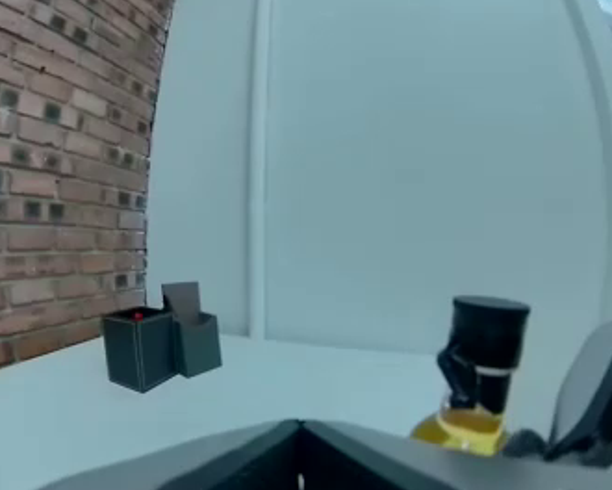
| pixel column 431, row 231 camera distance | 586 mm |
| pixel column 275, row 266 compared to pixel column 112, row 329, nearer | Pixel column 112, row 329 |
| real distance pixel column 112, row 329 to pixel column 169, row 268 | 403 mm |
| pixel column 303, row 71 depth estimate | 670 mm |
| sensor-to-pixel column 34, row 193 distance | 444 mm |
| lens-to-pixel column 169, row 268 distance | 738 mm |
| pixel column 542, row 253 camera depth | 518 mm |
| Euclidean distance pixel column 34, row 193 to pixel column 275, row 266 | 571 mm |
